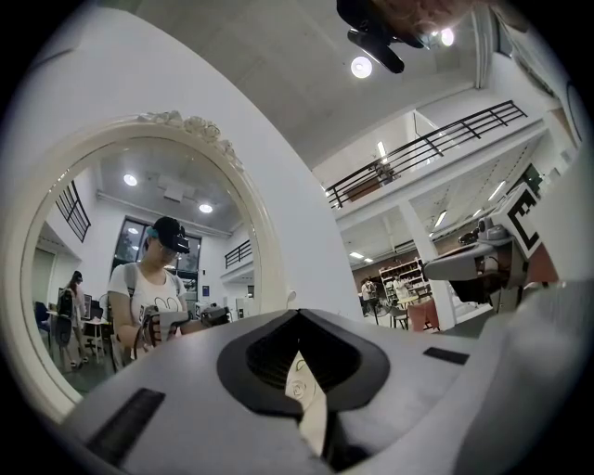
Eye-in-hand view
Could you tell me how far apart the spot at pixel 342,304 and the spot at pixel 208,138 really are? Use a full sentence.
In the real scene, the spot at pixel 342,304 and the spot at pixel 208,138 are separated by 0.84 metres, point to point.

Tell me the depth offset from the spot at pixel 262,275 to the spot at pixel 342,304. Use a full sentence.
The spot at pixel 342,304 is farther from the camera than the spot at pixel 262,275 by 0.33 metres.

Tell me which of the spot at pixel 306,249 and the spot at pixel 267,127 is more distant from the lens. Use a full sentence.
Of the pair the spot at pixel 306,249 and the spot at pixel 267,127, the one farther out is the spot at pixel 267,127.

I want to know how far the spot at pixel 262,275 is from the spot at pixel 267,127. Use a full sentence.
Measured point to point, the spot at pixel 262,275 and the spot at pixel 267,127 are 1.02 metres apart.

